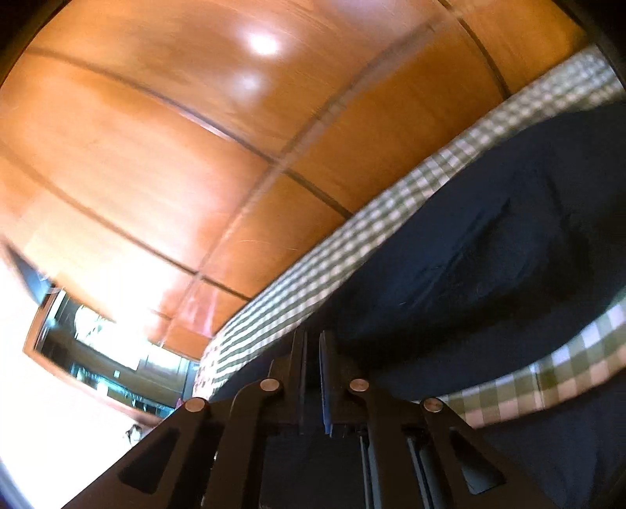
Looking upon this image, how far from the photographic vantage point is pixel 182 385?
2772 millimetres

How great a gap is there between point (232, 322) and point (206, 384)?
0.591ft

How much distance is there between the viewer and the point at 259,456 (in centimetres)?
5.0

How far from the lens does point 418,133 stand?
0.278m

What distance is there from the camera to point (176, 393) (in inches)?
107.79

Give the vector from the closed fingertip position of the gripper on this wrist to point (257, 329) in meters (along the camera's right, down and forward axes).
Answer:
(-0.103, 0.068, 0.288)

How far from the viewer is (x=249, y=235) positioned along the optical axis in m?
0.433

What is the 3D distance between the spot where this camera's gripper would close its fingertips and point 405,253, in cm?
12.1

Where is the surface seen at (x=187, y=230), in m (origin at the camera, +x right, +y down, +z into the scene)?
(-0.251, -0.081, 0.425)

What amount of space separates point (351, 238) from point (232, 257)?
0.899 ft

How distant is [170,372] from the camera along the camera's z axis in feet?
9.054

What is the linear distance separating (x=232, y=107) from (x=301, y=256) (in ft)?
0.967

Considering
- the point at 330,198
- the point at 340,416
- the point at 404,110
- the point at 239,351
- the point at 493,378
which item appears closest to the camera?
the point at 340,416

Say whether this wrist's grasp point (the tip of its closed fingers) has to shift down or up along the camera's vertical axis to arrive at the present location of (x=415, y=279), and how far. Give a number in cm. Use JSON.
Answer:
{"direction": "up", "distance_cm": 2.9}

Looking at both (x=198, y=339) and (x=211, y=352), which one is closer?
(x=211, y=352)

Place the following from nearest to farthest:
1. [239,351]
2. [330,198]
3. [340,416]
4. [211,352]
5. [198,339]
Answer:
1. [340,416]
2. [330,198]
3. [239,351]
4. [211,352]
5. [198,339]

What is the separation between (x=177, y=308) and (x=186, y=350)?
1.102ft

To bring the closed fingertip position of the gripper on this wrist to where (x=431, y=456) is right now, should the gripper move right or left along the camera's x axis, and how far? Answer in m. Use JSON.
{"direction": "right", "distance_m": 0.033}

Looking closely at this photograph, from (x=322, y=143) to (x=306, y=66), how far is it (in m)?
0.115

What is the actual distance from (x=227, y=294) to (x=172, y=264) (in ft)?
0.517

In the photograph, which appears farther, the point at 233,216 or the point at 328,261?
the point at 233,216

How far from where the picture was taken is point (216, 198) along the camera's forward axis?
14.72 inches

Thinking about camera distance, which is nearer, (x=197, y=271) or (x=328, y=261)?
(x=328, y=261)

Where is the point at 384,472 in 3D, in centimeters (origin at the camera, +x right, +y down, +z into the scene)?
(1.7, 4.9, 4.1)

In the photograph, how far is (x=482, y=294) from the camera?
0.149 meters

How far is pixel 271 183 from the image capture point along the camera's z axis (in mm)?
354

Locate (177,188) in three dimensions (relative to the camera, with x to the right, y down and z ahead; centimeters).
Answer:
(-23.9, -14.4, 35.5)
